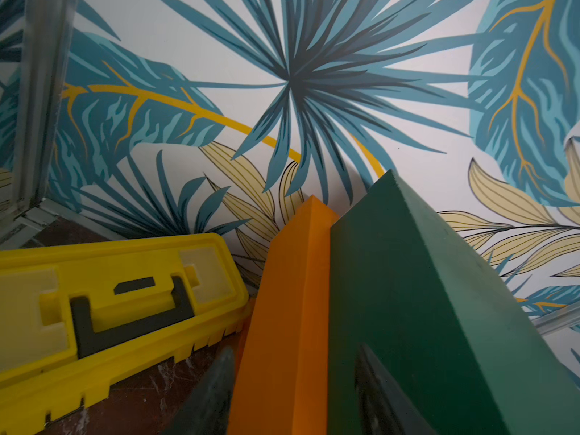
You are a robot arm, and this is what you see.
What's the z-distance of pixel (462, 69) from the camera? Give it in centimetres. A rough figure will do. I'd say 36 centimetres.
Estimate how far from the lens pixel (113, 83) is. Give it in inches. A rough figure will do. Close to 15 inches.
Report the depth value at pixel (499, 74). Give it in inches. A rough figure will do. The depth is 14 inches.
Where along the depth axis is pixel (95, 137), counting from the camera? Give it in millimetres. Somewhere near 441 millimetres.
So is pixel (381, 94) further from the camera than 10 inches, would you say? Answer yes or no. Yes
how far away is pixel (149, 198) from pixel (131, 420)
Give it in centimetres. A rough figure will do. Best guess: 36 centimetres.
